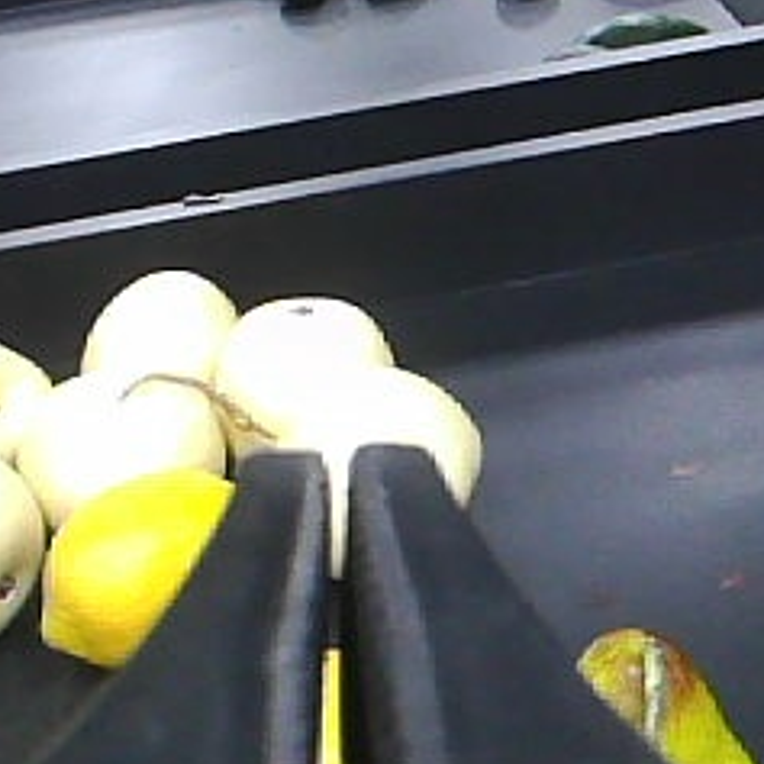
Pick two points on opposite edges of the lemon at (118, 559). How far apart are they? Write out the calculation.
Physical size ≈ 7.3 cm
Opposite edges: (66, 652), (169, 473)
Size in pixels = √((169 − 66)² + (652 − 473)²) = 207 px
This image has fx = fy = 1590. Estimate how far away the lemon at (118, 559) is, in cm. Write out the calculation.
Depth = focal length × physical size / size in pixels = 1590 × 7.3 / 207 = 56.1 cm
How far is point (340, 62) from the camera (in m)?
1.271
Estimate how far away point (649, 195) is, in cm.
85.0
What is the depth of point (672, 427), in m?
0.695
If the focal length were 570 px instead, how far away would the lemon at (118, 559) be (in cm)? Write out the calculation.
Depth = focal length × physical size / size in pixels = 570 × 7.3 / 207 = 20.1 cm
